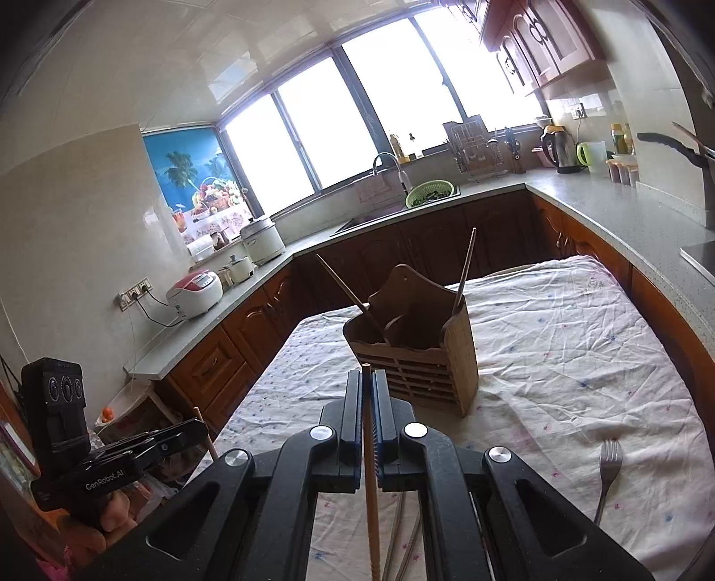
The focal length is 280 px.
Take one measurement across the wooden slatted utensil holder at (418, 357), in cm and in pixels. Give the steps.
Real span ≈ 17.1 cm
Edge pixels: (362, 311), (477, 366)
Span in the image = √((477 − 362)² + (366 − 311)²) = 127 px
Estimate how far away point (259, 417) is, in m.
0.479
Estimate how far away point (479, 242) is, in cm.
133.4
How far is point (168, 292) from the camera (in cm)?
128.1
